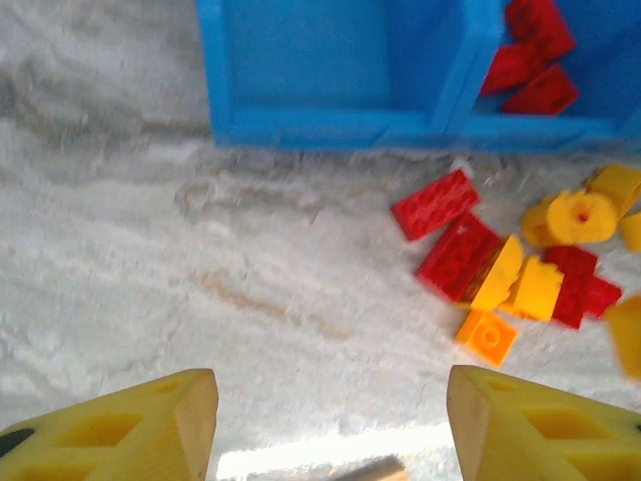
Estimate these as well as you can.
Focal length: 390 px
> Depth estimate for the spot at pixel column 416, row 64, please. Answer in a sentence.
I'd estimate 0.276 metres.
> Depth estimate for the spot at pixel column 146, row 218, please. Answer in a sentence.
I'd estimate 0.276 metres.
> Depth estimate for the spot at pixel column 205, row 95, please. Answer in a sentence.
I'd estimate 0.295 metres.
